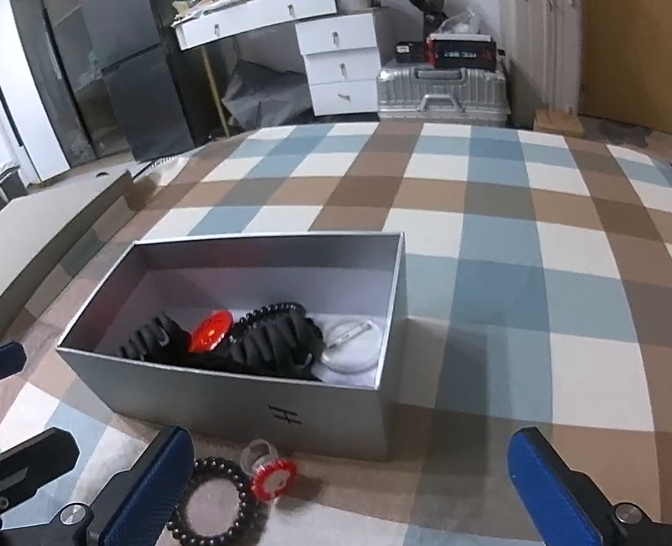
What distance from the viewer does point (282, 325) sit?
0.619 feet

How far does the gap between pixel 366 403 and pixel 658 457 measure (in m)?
0.16

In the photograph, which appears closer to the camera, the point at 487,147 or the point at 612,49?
the point at 487,147

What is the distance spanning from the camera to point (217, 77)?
6.300 feet

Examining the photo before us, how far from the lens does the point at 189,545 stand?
144mm

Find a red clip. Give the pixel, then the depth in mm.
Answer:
(210, 331), 229 mm

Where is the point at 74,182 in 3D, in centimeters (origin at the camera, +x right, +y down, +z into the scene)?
(-178.8, -67.3, 220.4)

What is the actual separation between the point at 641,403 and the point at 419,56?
1.46 m

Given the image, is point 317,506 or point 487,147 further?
point 487,147

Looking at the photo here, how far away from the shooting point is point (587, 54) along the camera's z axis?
1.44 m

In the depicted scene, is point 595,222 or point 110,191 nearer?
point 595,222

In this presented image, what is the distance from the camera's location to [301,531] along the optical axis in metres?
0.15

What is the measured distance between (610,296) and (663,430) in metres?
0.11

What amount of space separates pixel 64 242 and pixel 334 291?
332 millimetres

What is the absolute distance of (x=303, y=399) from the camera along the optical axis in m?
0.15

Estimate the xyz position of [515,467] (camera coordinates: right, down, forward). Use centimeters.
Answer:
(5.2, 5.6, 9.5)

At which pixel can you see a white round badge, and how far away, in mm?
[351,351], 219 mm

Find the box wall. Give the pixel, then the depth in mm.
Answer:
(240, 398), 156 mm

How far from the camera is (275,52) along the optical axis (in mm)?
1944

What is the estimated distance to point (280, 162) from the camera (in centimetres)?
46.7
